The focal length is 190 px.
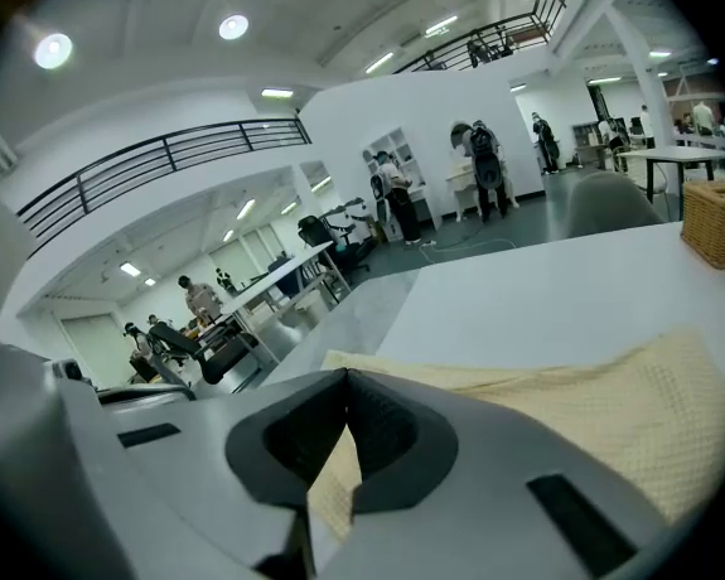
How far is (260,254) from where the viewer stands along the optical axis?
571.0cm

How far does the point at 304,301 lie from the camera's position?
5.617 feet

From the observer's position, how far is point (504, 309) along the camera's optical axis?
0.841 ft

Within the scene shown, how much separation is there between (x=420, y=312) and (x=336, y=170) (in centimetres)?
447.2

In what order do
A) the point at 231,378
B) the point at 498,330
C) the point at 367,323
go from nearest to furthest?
the point at 498,330
the point at 367,323
the point at 231,378

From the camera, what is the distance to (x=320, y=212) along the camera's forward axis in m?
3.778

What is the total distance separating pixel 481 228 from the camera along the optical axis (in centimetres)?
232.7

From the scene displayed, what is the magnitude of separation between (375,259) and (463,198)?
187.5 centimetres

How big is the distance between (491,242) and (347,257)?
1.895m

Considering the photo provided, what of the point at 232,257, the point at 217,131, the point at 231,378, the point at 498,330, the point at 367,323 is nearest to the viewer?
the point at 498,330

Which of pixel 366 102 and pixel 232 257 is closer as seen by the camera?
pixel 366 102

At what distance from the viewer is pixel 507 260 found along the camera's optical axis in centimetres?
34.2

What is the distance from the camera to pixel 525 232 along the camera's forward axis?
1.729 m

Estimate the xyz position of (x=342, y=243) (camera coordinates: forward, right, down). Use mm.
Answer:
(3100, -334, -769)

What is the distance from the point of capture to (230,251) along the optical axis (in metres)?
5.235

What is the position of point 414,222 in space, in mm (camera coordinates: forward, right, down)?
(2995, 865, -1108)

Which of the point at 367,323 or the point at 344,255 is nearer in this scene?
the point at 367,323

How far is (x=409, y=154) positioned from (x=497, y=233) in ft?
6.884

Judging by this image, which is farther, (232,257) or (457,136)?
(232,257)

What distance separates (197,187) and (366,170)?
10.130 feet

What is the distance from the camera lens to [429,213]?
3348 millimetres

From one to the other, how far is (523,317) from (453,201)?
3568 millimetres

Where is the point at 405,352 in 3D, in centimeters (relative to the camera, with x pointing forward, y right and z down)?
(28.6, 6.6, 9.6)
